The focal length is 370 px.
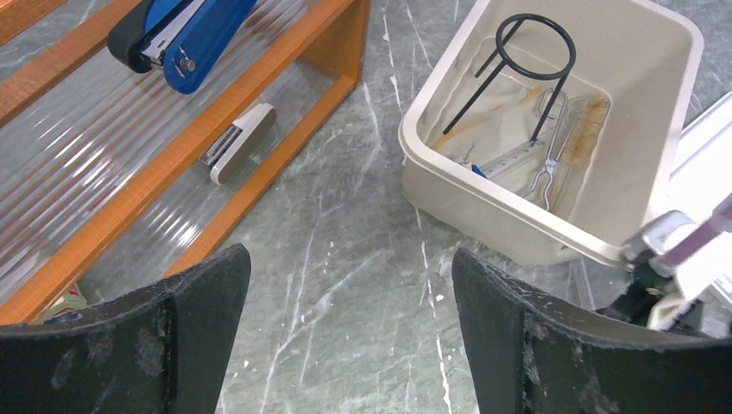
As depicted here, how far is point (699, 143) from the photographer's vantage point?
0.483m

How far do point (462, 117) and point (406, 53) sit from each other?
0.122 m

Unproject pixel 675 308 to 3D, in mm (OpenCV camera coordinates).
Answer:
(201, 64, 239)

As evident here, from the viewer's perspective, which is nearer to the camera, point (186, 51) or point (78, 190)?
point (186, 51)

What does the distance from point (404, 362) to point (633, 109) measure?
37.0 cm

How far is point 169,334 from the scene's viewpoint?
89 mm

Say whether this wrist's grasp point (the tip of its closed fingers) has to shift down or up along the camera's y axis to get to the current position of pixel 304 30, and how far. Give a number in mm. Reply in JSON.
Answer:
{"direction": "up", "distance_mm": 164}

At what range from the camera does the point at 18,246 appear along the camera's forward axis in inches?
13.39

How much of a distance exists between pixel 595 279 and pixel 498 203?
22.4cm

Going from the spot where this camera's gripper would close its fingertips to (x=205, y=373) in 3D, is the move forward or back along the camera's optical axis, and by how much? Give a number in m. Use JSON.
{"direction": "back", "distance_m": 0.041}

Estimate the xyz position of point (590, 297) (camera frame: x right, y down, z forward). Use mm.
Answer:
(252, 99, 411)

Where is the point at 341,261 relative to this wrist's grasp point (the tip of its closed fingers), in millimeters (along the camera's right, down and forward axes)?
(-19, 39, 252)

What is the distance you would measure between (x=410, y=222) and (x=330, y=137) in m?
0.142

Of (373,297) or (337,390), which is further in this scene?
(373,297)

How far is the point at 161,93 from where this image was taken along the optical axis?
0.968 feet

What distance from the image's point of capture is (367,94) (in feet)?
1.572

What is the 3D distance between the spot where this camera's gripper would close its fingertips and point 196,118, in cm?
18.6

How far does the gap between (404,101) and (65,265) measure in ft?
1.273

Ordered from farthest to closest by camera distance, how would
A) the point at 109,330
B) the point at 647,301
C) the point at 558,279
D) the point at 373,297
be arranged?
the point at 558,279 > the point at 373,297 > the point at 647,301 > the point at 109,330

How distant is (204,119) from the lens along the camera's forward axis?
0.880ft

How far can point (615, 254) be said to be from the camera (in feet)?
0.893

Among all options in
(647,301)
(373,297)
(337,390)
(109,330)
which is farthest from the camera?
(373,297)

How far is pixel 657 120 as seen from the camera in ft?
1.143

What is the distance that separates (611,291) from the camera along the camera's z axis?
41.6 centimetres

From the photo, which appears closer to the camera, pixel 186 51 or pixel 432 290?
pixel 186 51

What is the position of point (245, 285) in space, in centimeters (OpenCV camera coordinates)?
(-4.6, 2.9, 14.5)

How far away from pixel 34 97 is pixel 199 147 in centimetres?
12.8
